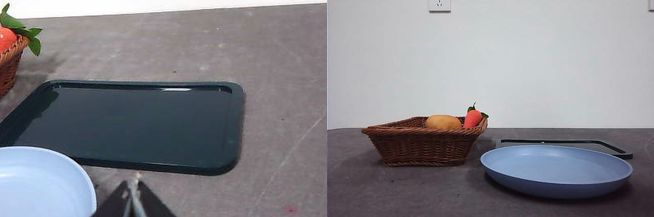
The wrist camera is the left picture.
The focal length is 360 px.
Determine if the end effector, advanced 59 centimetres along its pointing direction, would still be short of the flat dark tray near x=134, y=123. no
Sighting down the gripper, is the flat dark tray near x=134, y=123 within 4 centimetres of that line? no
